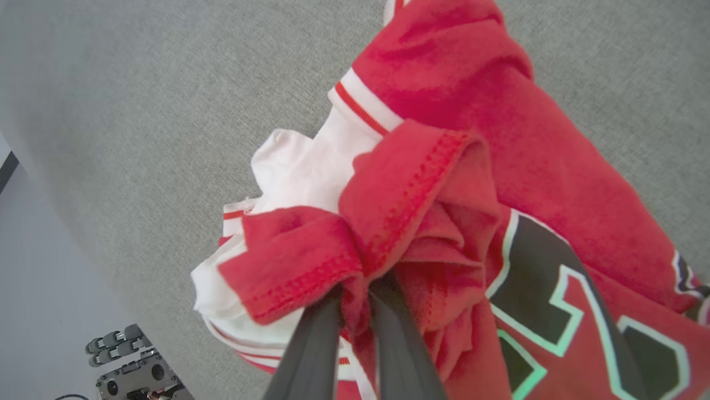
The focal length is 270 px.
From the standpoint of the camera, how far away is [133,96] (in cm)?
18.4

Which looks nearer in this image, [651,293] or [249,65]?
[651,293]

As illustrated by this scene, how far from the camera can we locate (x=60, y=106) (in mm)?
213

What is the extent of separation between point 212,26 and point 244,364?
20.7cm

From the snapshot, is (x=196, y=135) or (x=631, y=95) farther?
(x=196, y=135)

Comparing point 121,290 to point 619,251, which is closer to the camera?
point 619,251

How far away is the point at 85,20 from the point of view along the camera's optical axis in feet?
0.68

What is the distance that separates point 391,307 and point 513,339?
58mm

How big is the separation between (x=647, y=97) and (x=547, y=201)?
7.1cm

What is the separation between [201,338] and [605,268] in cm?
21.2

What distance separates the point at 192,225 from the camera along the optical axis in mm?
165

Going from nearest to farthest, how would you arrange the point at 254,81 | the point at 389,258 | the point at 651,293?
the point at 389,258
the point at 651,293
the point at 254,81

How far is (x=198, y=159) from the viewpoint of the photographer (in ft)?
0.54

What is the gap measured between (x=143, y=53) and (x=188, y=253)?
14.3cm

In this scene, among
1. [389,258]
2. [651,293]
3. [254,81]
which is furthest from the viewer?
[254,81]

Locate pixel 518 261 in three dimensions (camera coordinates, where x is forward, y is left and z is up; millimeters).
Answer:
(95, -58, -22)

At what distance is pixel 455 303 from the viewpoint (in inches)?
3.14

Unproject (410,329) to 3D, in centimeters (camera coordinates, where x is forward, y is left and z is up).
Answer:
(6.3, -1.3, -3.0)

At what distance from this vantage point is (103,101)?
19.4cm

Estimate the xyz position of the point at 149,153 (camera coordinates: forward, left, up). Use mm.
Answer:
(177, 135, 30)

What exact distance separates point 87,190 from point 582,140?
1.011 feet

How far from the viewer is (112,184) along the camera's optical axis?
0.19m

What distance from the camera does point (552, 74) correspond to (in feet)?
0.40
